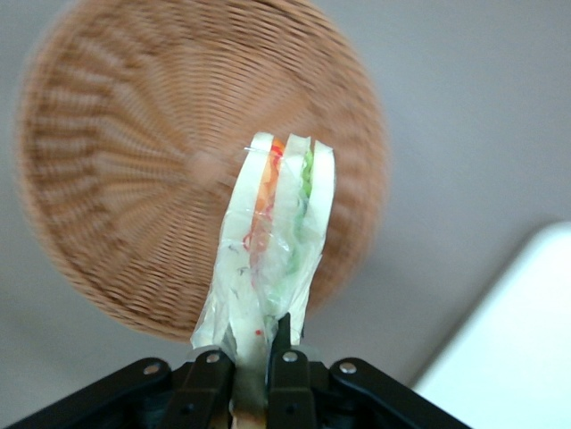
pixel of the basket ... (x=116, y=179)
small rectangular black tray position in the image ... small rectangular black tray not found
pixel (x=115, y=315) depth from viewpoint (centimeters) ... 29.2
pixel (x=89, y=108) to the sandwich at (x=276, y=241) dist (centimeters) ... 24.6
